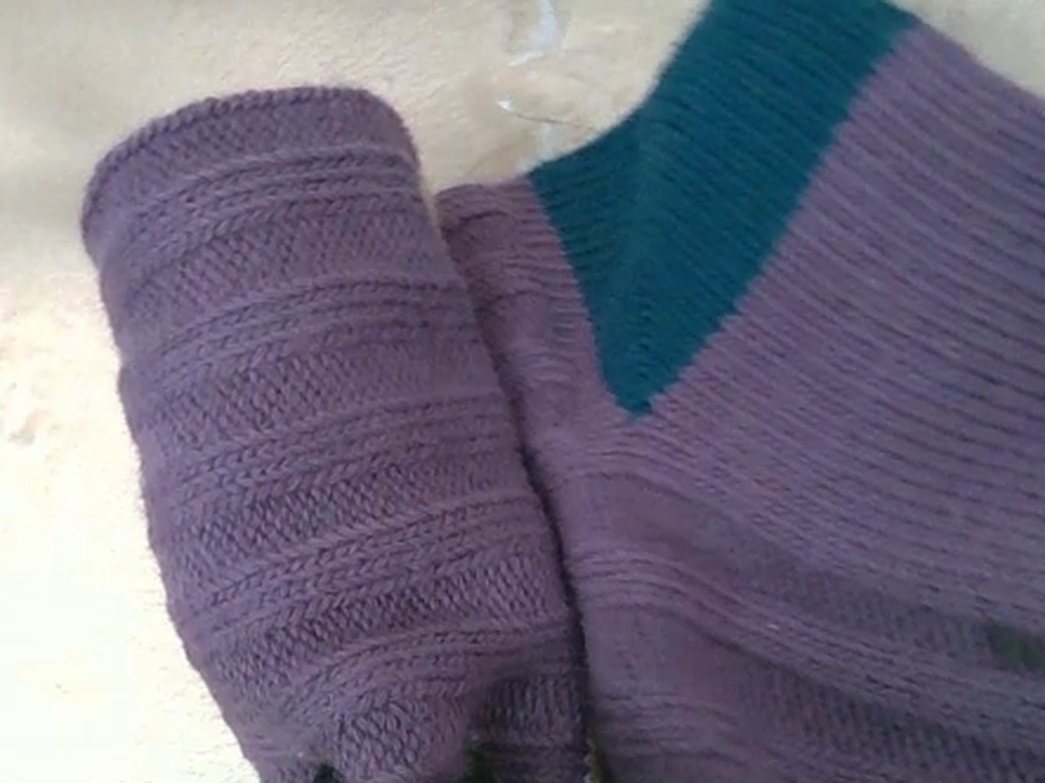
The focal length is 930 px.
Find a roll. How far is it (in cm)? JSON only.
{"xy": [324, 472], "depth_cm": 8.6}
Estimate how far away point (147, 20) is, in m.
0.17
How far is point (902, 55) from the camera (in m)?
0.09
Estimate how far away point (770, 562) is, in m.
0.09
